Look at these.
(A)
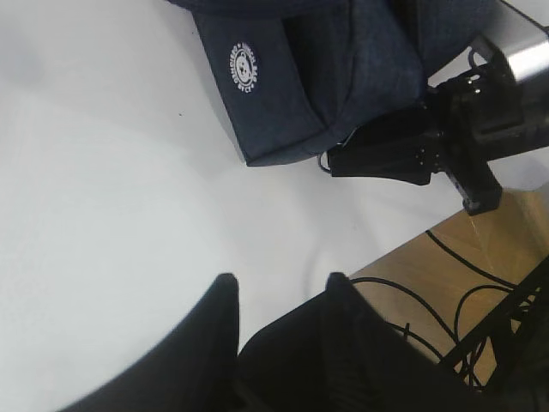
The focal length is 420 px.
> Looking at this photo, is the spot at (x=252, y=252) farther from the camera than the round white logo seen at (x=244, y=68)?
yes
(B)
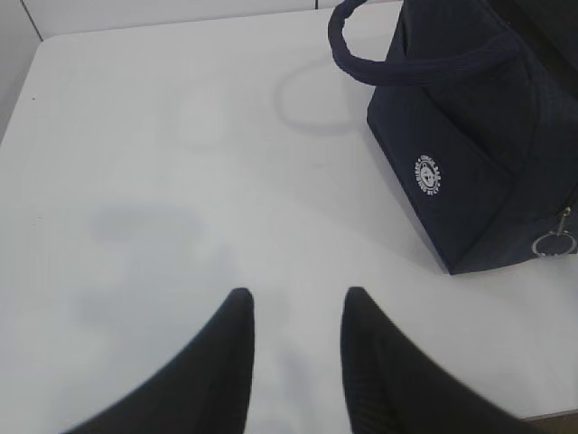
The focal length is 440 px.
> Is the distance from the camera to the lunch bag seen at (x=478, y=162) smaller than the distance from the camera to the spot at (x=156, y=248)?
yes
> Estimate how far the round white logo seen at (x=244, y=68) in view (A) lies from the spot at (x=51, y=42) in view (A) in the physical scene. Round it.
Close to 0.14m.
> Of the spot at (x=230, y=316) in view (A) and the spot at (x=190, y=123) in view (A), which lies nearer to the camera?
The nearer one is the spot at (x=230, y=316) in view (A).
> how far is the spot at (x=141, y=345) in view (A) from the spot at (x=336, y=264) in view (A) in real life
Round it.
Just about 0.17m.
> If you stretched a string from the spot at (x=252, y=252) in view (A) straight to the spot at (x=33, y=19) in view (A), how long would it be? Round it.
About 0.24m, straight-line.
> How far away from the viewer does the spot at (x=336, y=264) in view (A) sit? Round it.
Its depth is about 0.37m.
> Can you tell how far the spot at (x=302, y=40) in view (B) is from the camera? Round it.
0.62m or so.
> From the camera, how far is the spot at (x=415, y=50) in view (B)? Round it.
The camera is 0.38m from the spot at (x=415, y=50) in view (B).
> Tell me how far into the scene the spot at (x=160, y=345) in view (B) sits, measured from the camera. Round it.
Looks like 0.38m.
